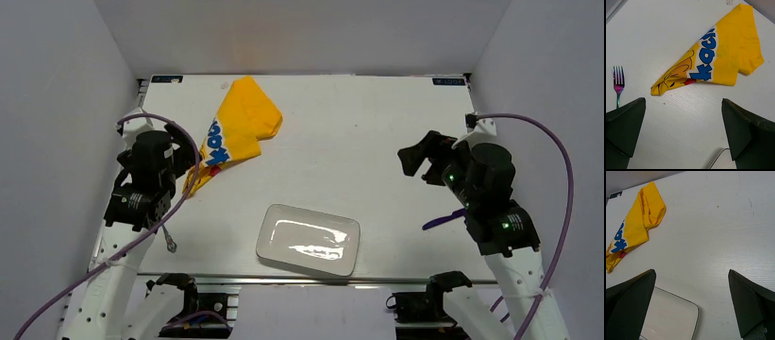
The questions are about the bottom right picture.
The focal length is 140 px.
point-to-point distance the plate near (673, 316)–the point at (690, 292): 97 mm.
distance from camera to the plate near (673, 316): 440 mm.
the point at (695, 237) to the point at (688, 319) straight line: 273 mm.
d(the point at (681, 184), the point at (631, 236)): 318 mm.
